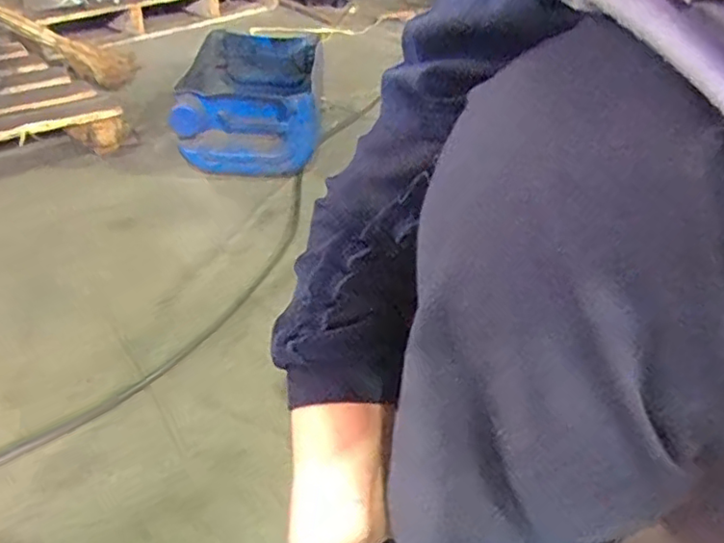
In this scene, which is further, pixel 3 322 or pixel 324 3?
pixel 324 3

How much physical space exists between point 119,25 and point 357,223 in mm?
1614

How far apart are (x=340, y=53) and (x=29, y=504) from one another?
1.391 meters

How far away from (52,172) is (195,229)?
34.9 centimetres

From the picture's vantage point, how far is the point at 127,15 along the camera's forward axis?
1.670 metres

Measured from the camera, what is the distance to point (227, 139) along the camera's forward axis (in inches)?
46.97

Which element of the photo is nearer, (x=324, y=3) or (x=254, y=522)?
(x=254, y=522)

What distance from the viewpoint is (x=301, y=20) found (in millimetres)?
2139

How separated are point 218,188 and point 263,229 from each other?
15.0cm

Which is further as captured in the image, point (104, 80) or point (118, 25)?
point (118, 25)

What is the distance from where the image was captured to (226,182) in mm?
1207

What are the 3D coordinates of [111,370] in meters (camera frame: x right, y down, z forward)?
(-0.334, 0.131, 0.809)

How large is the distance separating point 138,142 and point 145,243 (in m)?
0.400

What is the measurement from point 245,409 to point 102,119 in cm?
72.0

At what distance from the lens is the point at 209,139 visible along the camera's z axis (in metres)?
1.188

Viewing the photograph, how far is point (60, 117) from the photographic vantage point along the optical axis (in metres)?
1.159

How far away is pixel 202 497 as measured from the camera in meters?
0.670

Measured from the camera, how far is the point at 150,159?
4.260 feet

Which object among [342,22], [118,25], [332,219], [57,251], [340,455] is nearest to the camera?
[340,455]

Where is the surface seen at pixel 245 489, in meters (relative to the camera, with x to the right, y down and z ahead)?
(-0.130, 0.241, 0.680)

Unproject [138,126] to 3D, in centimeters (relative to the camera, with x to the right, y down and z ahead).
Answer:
(-51.6, -33.4, 140.3)

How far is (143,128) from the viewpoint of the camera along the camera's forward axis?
140.3cm

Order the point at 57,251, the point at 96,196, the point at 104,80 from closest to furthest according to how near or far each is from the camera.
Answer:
1. the point at 57,251
2. the point at 96,196
3. the point at 104,80
